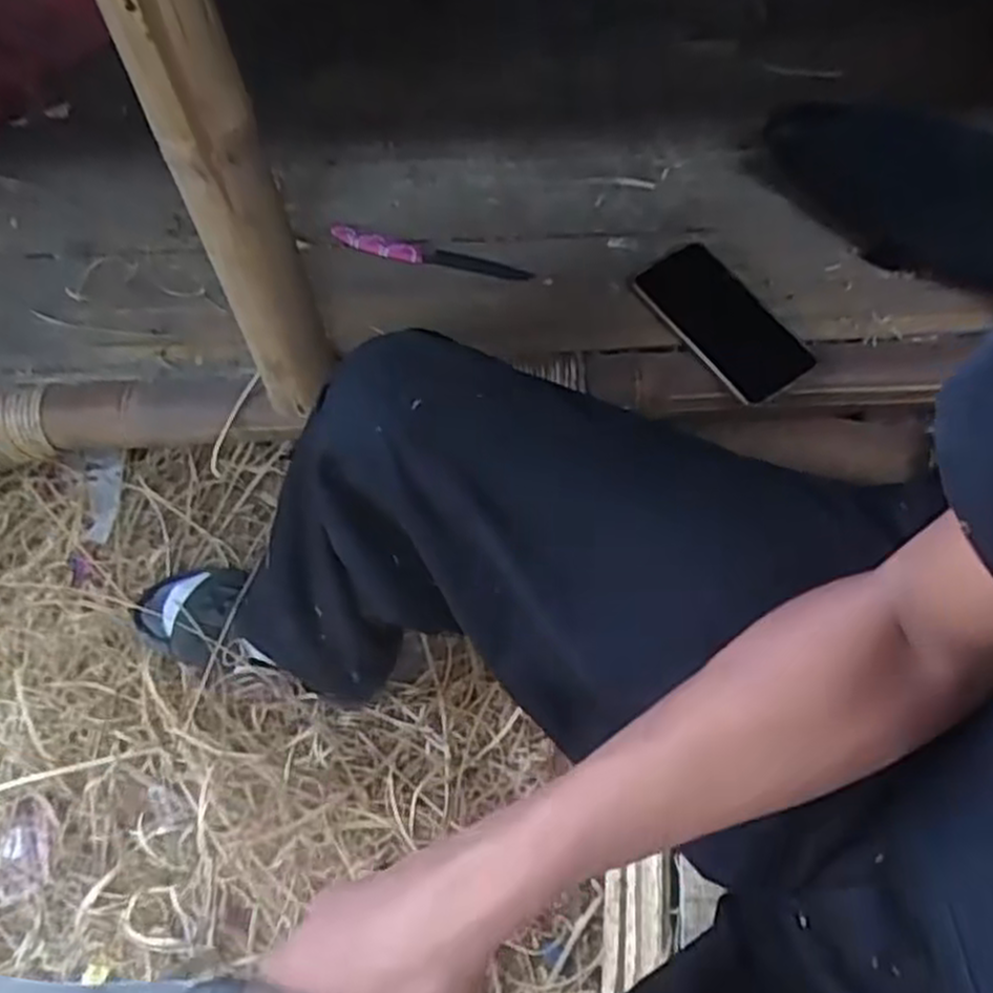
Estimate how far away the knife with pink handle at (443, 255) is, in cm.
77.6
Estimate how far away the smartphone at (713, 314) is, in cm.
73.6
